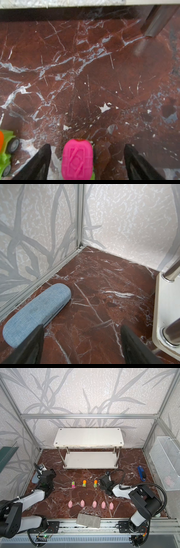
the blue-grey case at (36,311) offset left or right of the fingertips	left 9.8 cm
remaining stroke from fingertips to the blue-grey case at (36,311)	9.9 cm
